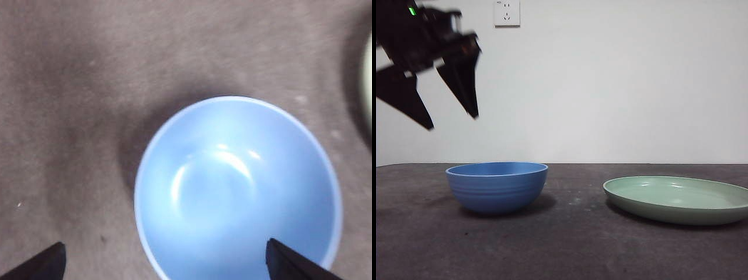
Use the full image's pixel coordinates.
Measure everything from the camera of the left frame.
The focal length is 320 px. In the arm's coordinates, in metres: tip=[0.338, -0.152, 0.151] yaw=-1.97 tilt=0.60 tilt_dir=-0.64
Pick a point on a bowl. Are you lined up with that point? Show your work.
Bowl: pixel (238, 207)
Going straight down, the gripper lands at: (150, 248)
Offset right in the image ≈ 0.073 m
Offset up in the image ≈ 0.030 m
Image right, in the arm's axes = (cos(yaw), sin(yaw)) = (cos(-1.97), sin(-1.97)) = (-0.389, -0.921)
Image up, in the arm's axes = (-sin(yaw), cos(yaw)) = (0.921, -0.389)
Move = offset right × image right + offset up × image up = 0.073 × (-0.389, -0.921) + 0.030 × (0.921, -0.389) = (-0.001, -0.079) m
New position = tip + move = (0.338, -0.152) + (-0.001, -0.079) = (0.337, -0.231) m
Distance to move = √((-0.001)² + (-0.079)²) = 0.079 m
Lined up (within 0.02 m)? 0.079 ≥ 0.02, so no
